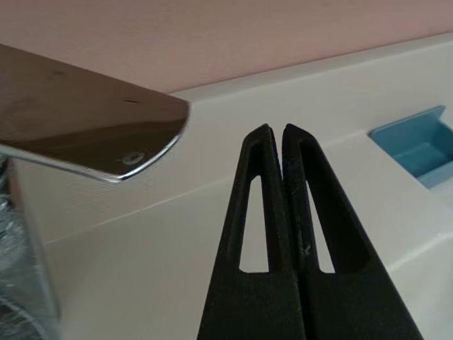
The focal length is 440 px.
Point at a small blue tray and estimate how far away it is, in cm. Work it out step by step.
Position in the image: (419, 141)
Edges: (405, 118), (448, 178)
Size in the image = √((448 − 405)² + (178 − 118)²) = 74 px
Physical size ≈ 7.2 cm
Depth = focal length × physical size / size in the image = 440 × 7.2 / 74 = 42.8 cm
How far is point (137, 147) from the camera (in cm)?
11.2
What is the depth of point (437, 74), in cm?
41.5
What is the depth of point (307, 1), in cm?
30.2
